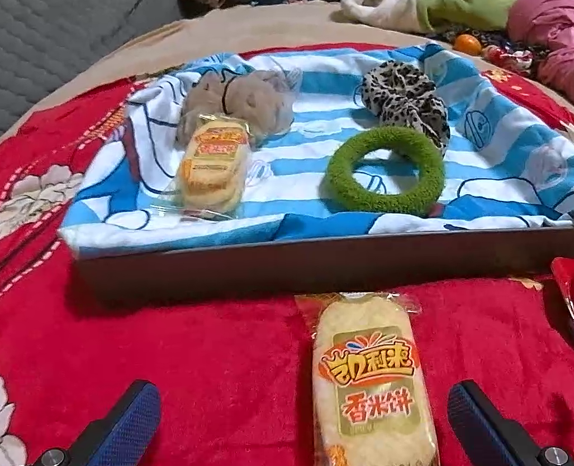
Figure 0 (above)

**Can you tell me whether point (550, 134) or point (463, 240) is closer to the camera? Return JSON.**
{"value": "point (463, 240)"}

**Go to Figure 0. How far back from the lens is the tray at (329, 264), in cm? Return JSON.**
{"value_cm": 15.7}

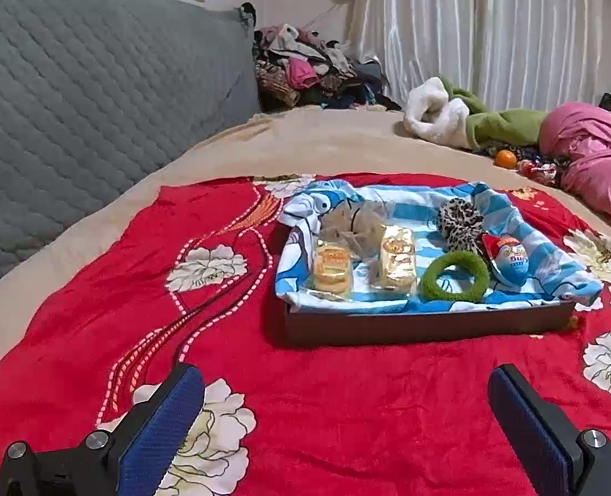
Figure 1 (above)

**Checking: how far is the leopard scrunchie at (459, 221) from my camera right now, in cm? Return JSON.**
{"value_cm": 42.7}

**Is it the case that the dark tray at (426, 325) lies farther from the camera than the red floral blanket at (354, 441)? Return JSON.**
{"value": true}

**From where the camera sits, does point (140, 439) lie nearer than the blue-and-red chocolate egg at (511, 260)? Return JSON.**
{"value": true}

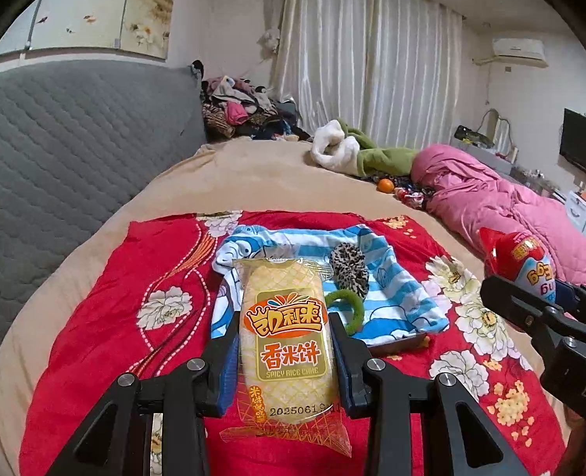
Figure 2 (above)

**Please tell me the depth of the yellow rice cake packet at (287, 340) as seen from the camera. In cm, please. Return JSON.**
{"value_cm": 9.2}

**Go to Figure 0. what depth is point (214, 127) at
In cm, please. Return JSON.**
{"value_cm": 23.9}

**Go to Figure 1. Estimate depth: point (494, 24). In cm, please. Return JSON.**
{"value_cm": 194.6}

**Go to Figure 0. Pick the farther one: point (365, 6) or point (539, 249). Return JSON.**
{"value": "point (365, 6)"}

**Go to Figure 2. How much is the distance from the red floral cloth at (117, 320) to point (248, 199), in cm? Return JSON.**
{"value_cm": 51.1}

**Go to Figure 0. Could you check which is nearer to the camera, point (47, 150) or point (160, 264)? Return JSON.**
{"value": "point (160, 264)"}

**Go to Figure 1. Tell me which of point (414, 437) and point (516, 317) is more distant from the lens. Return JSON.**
{"value": "point (516, 317)"}

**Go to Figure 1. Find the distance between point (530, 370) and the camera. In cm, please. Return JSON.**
{"value_cm": 23.8}

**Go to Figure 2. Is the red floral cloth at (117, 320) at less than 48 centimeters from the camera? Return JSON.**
{"value": true}

